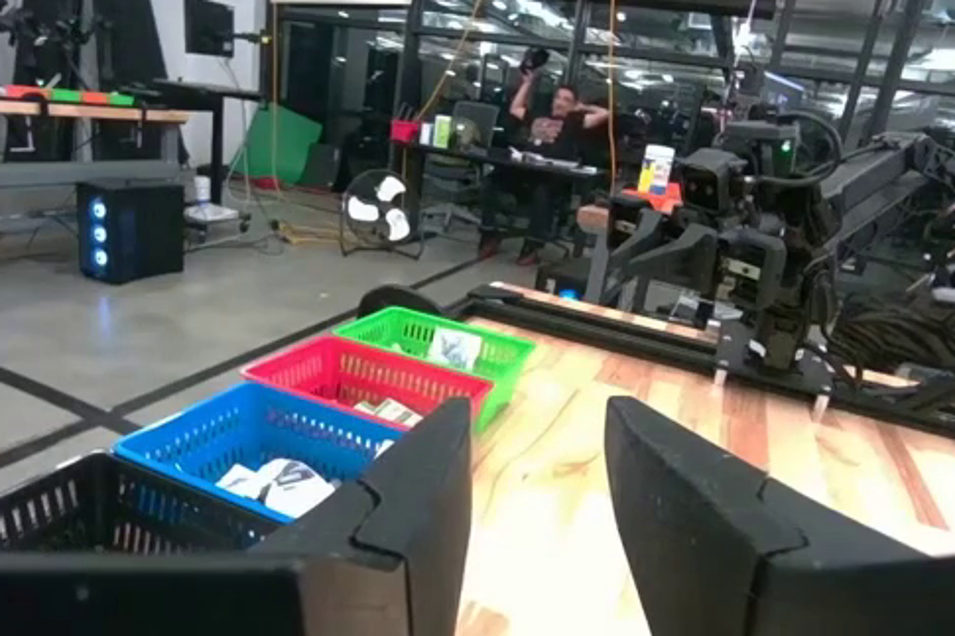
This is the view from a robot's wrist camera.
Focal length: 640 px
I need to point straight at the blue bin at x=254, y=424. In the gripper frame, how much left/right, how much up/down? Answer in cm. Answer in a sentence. It's 16.6 cm to the left and 15.8 cm down in the gripper's frame.
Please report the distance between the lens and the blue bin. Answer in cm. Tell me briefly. 43.0 cm, roughly.
